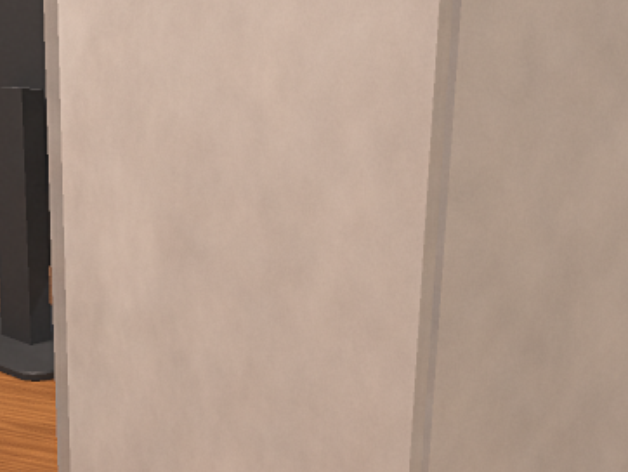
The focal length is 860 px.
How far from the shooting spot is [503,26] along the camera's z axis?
0.899 ft

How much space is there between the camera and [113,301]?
1.558 feet

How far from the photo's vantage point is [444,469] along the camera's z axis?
0.295 meters

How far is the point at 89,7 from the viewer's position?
0.466m

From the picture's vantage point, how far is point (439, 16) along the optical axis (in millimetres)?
262

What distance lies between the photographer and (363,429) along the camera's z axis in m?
0.307

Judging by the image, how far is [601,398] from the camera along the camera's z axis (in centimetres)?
34.6

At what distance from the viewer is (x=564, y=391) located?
1.080 ft

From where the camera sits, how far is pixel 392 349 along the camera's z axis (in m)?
0.290
